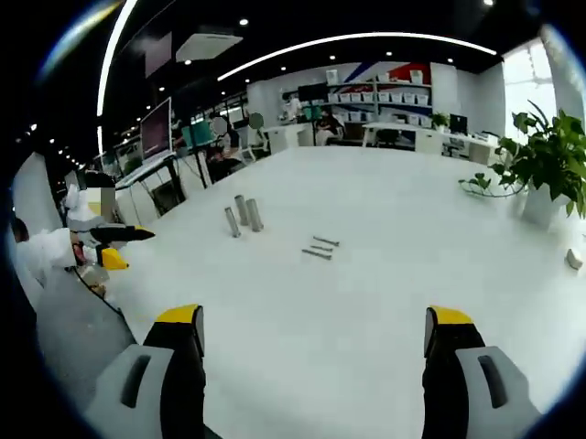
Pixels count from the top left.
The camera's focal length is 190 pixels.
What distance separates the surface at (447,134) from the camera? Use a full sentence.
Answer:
From the lens, the surface at (447,134) is about 2.03 metres away.
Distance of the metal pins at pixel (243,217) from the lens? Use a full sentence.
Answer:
The metal pins at pixel (243,217) sit 0.41 metres from the camera.
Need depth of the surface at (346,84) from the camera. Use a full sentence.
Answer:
The surface at (346,84) is at a depth of 4.21 metres.
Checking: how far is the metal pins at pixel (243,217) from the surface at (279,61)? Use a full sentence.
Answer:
The vector from the metal pins at pixel (243,217) to the surface at (279,61) has a length of 6.04 metres.
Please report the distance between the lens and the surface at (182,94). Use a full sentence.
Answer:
By my estimate, the surface at (182,94) is 1.34 metres from the camera.
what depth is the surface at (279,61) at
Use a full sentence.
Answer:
In this image, the depth of the surface at (279,61) is roughly 4.16 metres.
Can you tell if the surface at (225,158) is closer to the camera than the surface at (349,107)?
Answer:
yes
